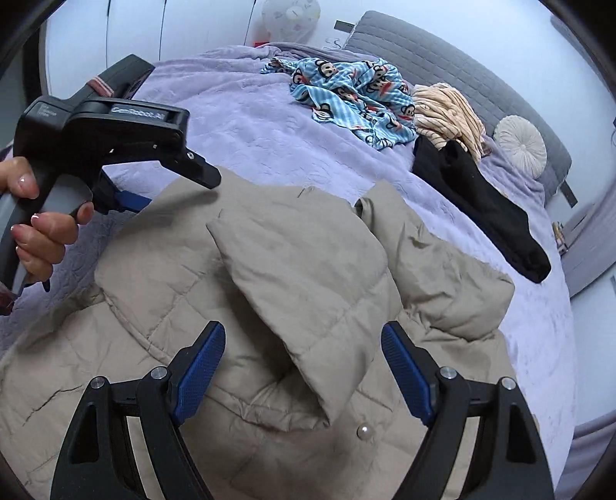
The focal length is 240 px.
[request] The cream striped garment near (451,112) — depth?
A: 2.829 m
B: 0.608 m
C: 1.312 m
[reply] B: 0.608 m
[request] between the blue monkey-print garment near (354,100) and the black garment near (485,204) which is further from camera
A: the blue monkey-print garment
B: the black garment
[reply] A: the blue monkey-print garment
[request] Camera distance of the beige quilted jacket near (270,292)?
A: 0.203 m
B: 0.145 m
[reply] B: 0.145 m
[request] What is the depth value of the lilac bed cover near (246,127)?
A: 0.611 m
B: 1.079 m
C: 0.346 m
D: 0.196 m
[reply] C: 0.346 m
[request] which is nearer, the surface at (227,70) or the surface at (136,174)
A: the surface at (227,70)
B: the surface at (136,174)
[reply] B: the surface at (136,174)
[request] The surface at (191,436) and the surface at (470,257): which of them is farther from the lens?
A: the surface at (191,436)
B: the surface at (470,257)
[reply] B: the surface at (470,257)
[request] Can you tell if the surface at (276,99) is closer to the camera than the surface at (348,456)?
A: Yes
B: No
[reply] B: No
